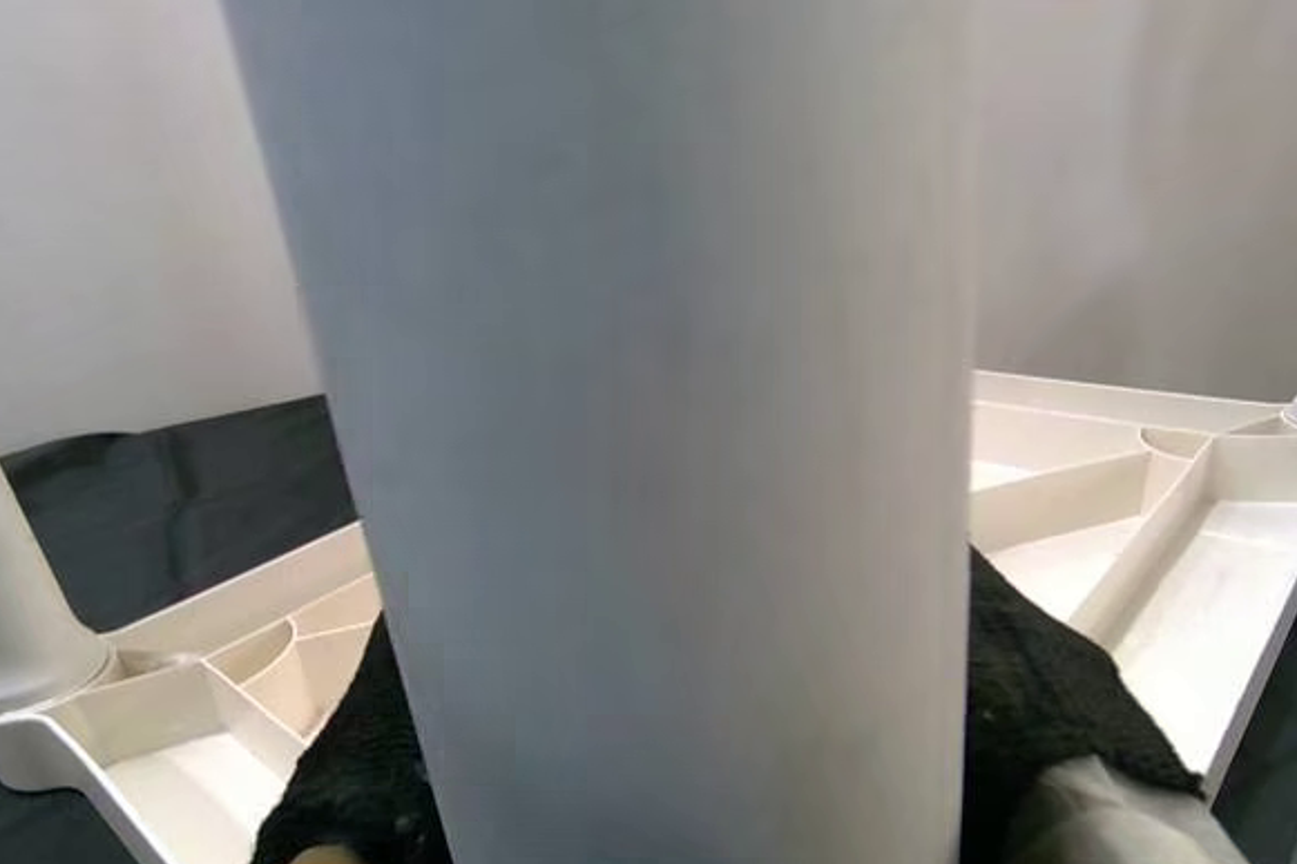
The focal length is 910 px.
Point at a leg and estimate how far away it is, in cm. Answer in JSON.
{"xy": [632, 449], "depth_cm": 5.7}
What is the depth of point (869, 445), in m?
0.060
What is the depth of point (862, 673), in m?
0.061
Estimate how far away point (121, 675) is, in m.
0.284
